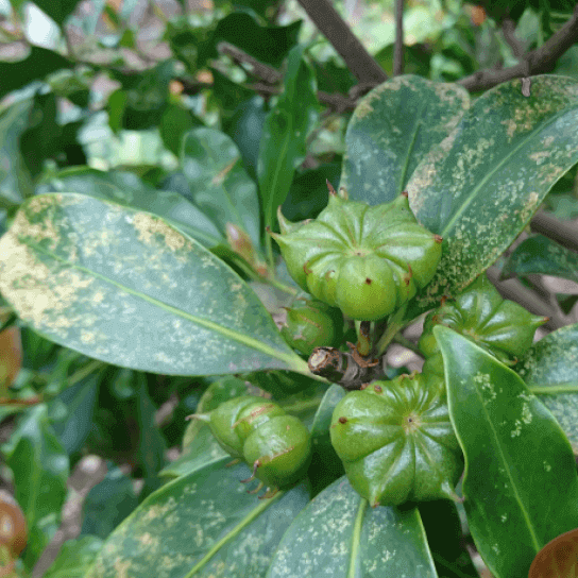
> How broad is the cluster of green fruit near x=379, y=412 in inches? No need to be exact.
2 in.
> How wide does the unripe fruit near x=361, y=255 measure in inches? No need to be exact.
1 in.
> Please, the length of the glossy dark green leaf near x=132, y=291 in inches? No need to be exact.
3 in.
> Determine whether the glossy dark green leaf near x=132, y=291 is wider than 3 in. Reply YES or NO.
NO.
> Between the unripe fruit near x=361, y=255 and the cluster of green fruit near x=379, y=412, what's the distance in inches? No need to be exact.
1 in.
